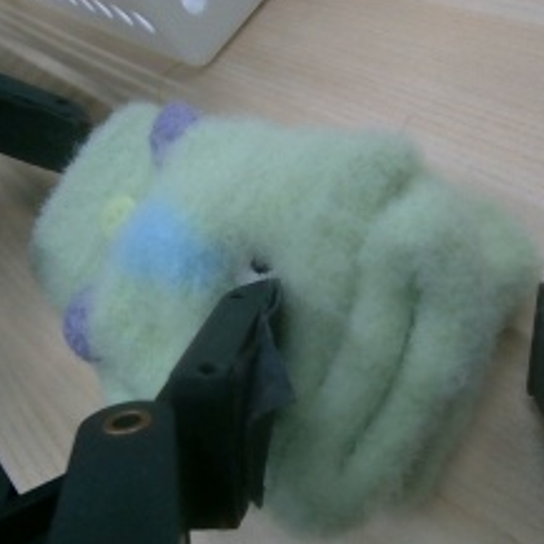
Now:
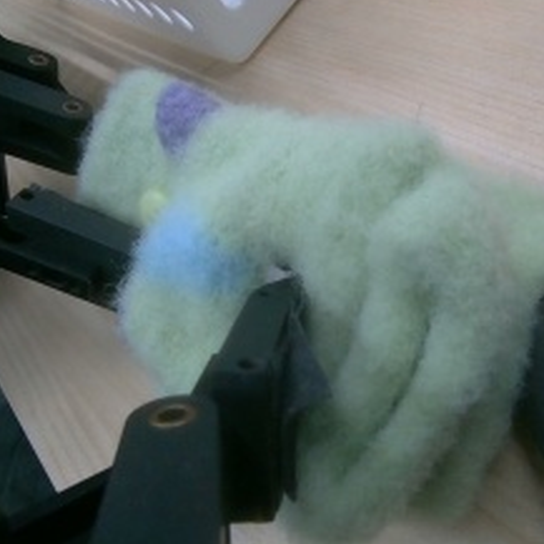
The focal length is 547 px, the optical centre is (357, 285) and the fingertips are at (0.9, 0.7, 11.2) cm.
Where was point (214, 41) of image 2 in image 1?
[175, 44]
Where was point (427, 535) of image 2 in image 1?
[397, 518]
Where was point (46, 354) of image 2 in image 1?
[5, 357]
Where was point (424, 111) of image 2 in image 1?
[382, 119]
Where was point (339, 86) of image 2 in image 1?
[299, 92]
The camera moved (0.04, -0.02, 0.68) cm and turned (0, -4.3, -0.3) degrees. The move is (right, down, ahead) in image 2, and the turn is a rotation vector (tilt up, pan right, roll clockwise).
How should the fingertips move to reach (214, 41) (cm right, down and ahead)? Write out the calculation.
Same point in image 1: (175, 44)
Lens distortion: small
Without the rotation = (175, 44) rotated by (0, 4.3, 0.3) degrees = (221, 48)
Shift in x = 221 - 214 = 7 px, too small to triangulate
Depth by eye ~ 19.0 cm
Right of the camera = (x - centre x) * depth / focal length = (214 - 357) * 19.0 / 547 = -5.0 cm
Down from the camera = (y - centre y) * depth / focal length = (41 - 285) * 19.0 / 547 = -8.5 cm
Offset = (right, down, depth) - fingertips = (-5.0, -8.5, 19.0) - (0.9, 0.7, 11.2) = (-5.9, -9.2, 7.8) cm
Between the fingers? no
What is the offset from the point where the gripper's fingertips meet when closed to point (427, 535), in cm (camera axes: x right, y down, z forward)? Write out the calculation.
Same point in image 1: (397, 518)
Lens distortion: small
Without the rotation = (397, 518) rotated by (0, 4.3, 0.3) degrees = (437, 520)
Shift in y = 520 - 535 = -15 px
Pixels from centre = 520 - 285 = 235 px
Depth = (focal length * move down - pixels from centre * move ahead) / shift = (547 * (-0.02) - 235 * 0.68) / (-15) = (-10.94 - 159.8) / (-15) = -170.74 / (-15) = 11.4 cm
Right of the camera = (x - centre x) * depth / focal length = (427 - 357) * 11.4 / 547 = 1.5 cm
Down from the camera = (y - centre y) * depth / focal length = (535 - 285) * 11.4 / 547 = 5.2 cm
Offset = (right, down, depth) - fingertips = (1.5, 5.2, 11.4) - (0.9, 0.7, 11.2) = (0.6, 4.5, 0.2) cm
Between the fingers? no
